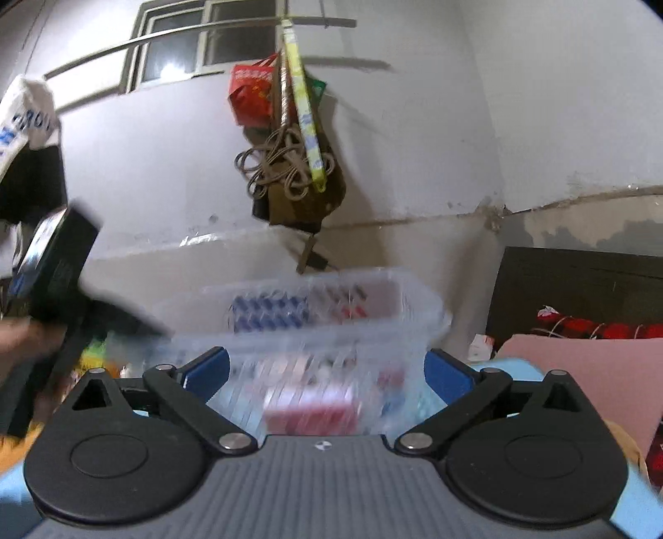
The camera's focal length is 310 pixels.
- viewer distance to the point at [588, 310]: 0.667 m
- nearer to lens (the point at [168, 389] / the point at [348, 159]): the point at [168, 389]
- camera depth of the point at [422, 185]: 1.112 m
- camera-to-point at [317, 102] distance: 0.942 m
- which farther the point at [469, 335] vs the point at [180, 178]: the point at [469, 335]
- the point at [168, 389] to the point at [317, 102] dist: 1.074 m
